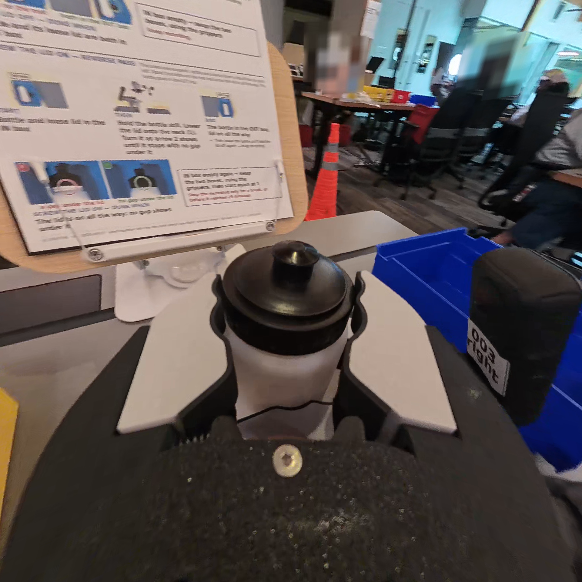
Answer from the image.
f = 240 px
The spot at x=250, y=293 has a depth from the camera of 106 millimeters.
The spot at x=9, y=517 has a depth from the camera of 195 millimeters.
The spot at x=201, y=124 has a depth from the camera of 280 millimeters.
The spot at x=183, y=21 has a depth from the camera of 258 millimeters.
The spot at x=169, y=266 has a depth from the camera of 432 millimeters.
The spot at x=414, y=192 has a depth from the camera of 2869 millimeters.
